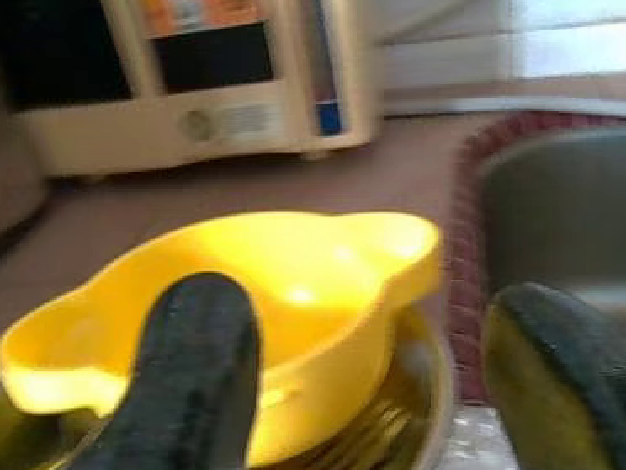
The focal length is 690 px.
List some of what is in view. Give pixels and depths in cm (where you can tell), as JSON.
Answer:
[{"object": "bowl", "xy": [317, 346]}, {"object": "shallow metal dish", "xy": [416, 443], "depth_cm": 19.1}]

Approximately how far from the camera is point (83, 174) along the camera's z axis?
1.448ft

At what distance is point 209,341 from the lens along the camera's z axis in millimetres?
84

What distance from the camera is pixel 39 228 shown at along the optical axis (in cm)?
42.4

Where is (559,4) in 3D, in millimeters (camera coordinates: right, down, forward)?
(181, -169, 505)

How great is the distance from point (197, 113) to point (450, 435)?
277 millimetres

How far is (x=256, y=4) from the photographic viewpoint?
376 mm

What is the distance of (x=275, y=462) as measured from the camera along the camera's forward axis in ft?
0.659

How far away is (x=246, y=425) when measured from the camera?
85 mm

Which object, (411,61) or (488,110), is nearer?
(488,110)

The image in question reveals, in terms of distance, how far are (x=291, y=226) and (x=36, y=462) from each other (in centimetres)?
12.5

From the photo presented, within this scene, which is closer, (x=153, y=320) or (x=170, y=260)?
(x=153, y=320)

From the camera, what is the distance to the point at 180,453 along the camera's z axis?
63mm

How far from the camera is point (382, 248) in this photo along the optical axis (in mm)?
242

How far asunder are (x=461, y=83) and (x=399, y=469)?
0.409 metres

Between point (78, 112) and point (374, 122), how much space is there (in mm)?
179

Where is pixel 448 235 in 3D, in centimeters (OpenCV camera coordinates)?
(7.0, 0.0, 34.8)

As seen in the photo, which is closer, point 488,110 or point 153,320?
point 153,320
